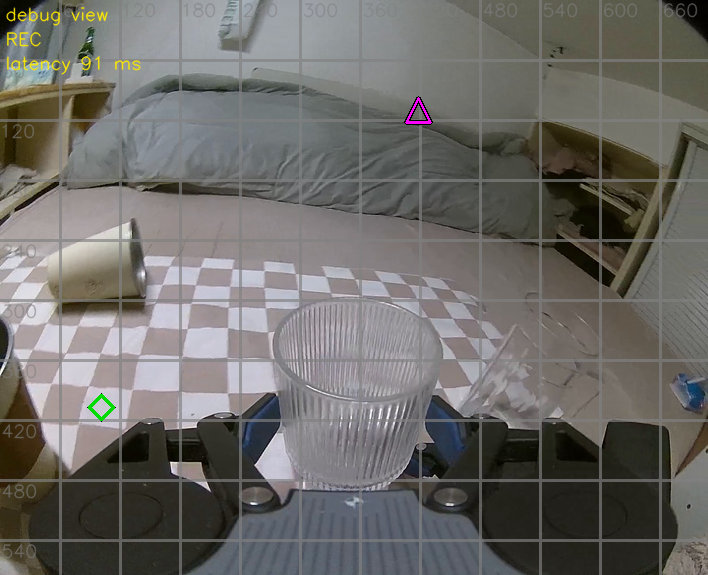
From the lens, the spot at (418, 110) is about 1.195 meters away.
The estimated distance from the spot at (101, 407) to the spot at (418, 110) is 1.489 meters.
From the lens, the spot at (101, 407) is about 0.188 meters away.
